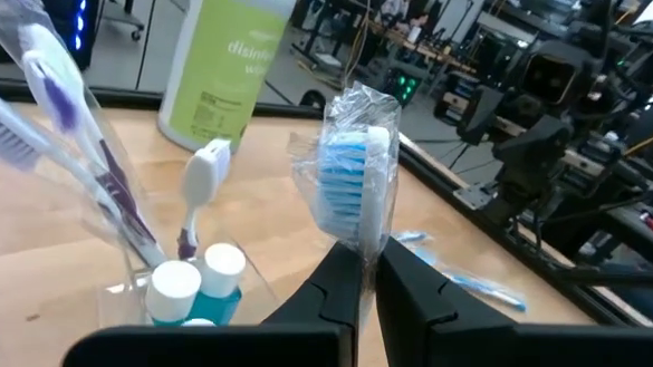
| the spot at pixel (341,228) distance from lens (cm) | 9.6 |
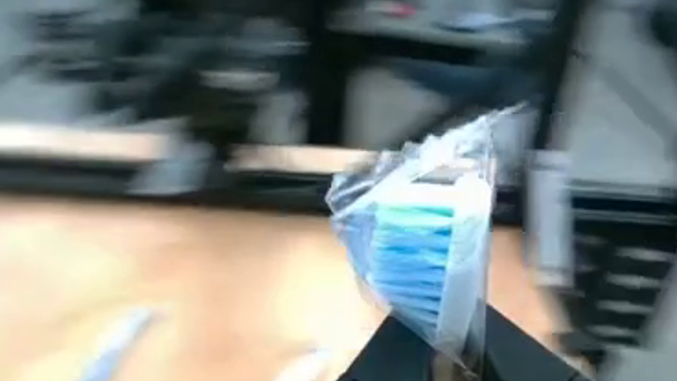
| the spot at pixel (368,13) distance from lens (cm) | 123.7 |
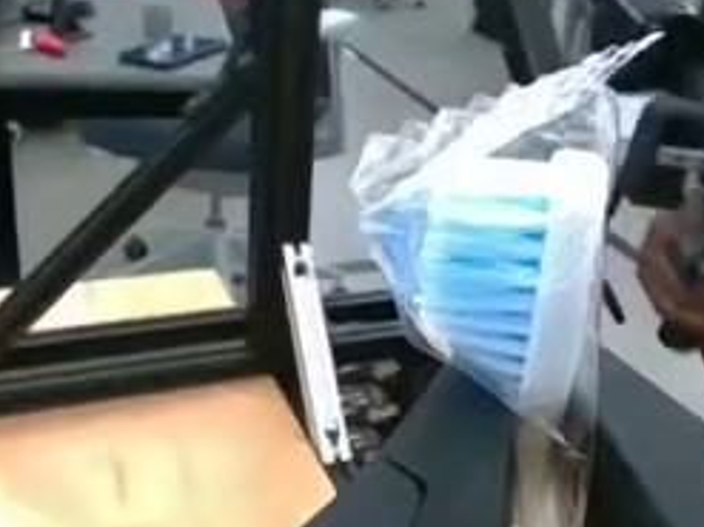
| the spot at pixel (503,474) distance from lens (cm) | 7.2 |
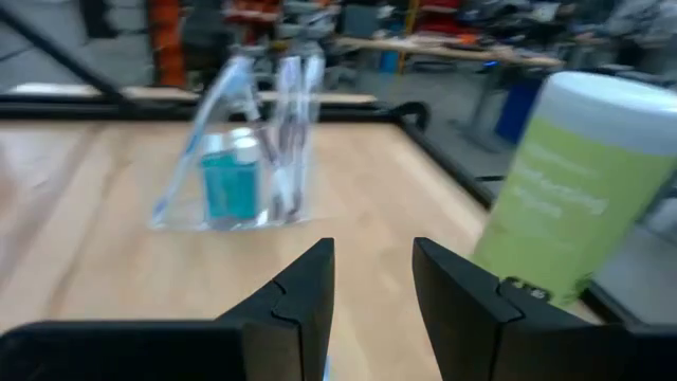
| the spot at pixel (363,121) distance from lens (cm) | 72.1 |
